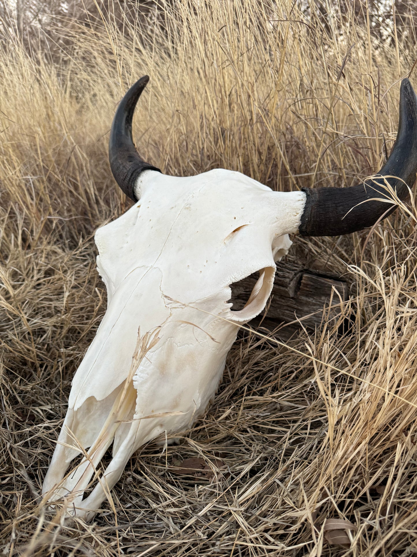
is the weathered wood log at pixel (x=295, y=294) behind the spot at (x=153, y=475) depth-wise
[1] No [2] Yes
[2] Yes
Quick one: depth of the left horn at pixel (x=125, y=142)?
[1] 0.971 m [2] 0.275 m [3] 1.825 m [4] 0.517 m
[1] 0.971 m
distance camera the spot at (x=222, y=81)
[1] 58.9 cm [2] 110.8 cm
[2] 110.8 cm
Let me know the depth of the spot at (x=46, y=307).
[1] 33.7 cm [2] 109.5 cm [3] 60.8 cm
[2] 109.5 cm
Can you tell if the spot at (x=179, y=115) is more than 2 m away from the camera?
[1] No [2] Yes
[1] No
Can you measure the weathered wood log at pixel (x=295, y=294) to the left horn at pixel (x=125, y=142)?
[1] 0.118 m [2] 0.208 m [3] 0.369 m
[3] 0.369 m
